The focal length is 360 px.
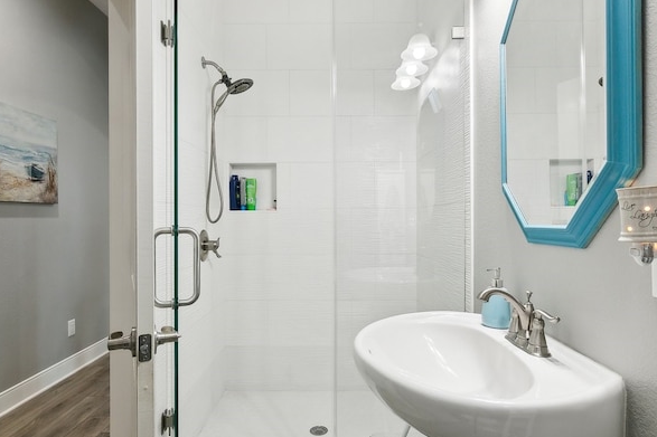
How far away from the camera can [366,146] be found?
1649mm

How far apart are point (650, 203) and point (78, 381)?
3.12 metres

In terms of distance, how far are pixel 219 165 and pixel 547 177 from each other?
72.7 inches

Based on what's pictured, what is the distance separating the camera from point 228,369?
237cm

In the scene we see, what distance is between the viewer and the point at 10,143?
2.15 m

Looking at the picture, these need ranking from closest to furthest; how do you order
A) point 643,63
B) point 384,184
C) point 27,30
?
1. point 643,63
2. point 384,184
3. point 27,30

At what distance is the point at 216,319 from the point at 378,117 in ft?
5.07

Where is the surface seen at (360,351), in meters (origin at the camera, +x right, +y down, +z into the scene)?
(0.09, 0.35, 0.95)

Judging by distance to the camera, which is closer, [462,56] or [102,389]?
[462,56]

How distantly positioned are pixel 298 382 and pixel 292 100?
1821mm

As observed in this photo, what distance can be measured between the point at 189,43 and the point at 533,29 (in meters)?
1.52

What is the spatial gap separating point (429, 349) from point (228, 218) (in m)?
1.59

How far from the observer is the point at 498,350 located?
100cm

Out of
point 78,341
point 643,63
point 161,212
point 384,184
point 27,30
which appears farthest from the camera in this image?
point 78,341

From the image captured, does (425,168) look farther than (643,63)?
Yes

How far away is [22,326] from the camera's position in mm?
2231

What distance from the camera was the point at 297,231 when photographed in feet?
7.79

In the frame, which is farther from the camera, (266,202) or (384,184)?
(266,202)

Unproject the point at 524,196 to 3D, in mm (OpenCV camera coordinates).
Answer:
(631, -72, 1161)

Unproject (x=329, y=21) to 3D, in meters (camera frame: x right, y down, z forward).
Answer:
(0.01, -1.28, 2.37)

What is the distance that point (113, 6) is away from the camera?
1.12 metres

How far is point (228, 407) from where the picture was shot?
218cm

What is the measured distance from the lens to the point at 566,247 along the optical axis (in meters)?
0.94
